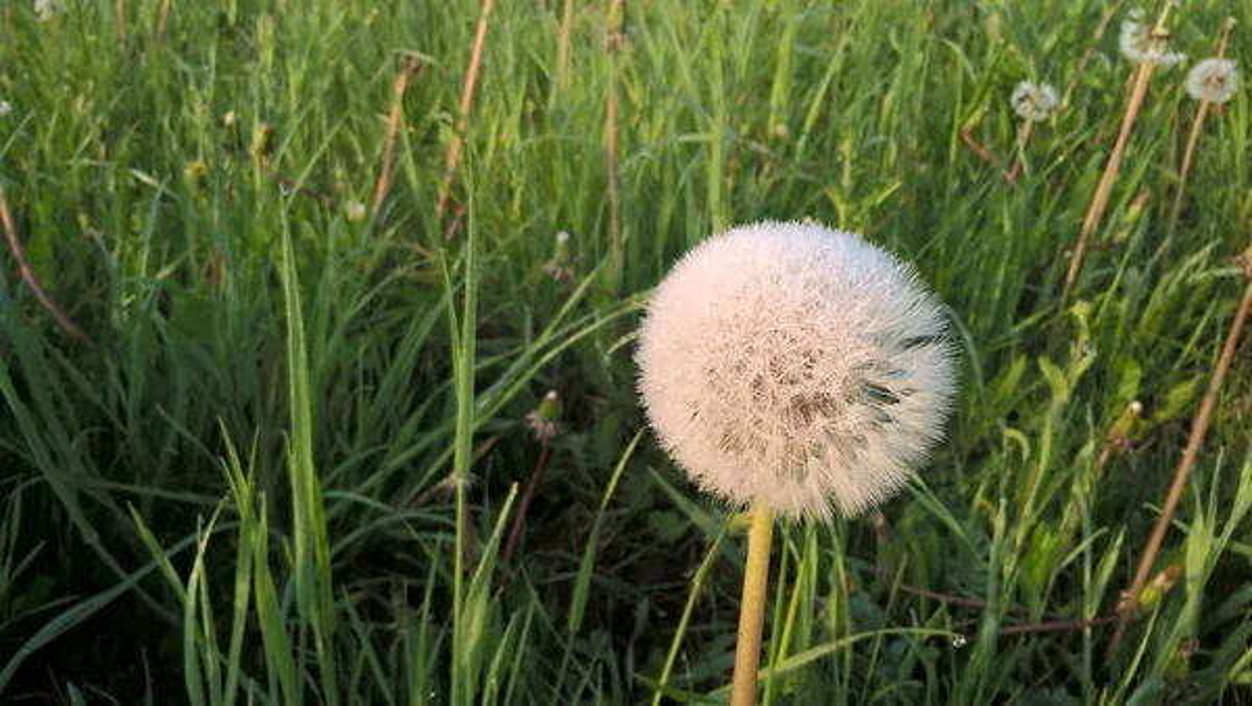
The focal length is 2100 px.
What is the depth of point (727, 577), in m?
0.513
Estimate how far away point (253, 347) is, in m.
0.510
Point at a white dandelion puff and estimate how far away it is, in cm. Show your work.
Location: (796, 368)
Endpoints: (645, 322), (942, 418)
Apparent span = √((942 − 645)² + (418 − 322)²) = 312 px
Physical span ≈ 5.4 cm
Depth = focal length × physical span / apparent span = 2100 × 5.4 / 312 = 36.3 cm
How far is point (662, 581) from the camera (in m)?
0.520
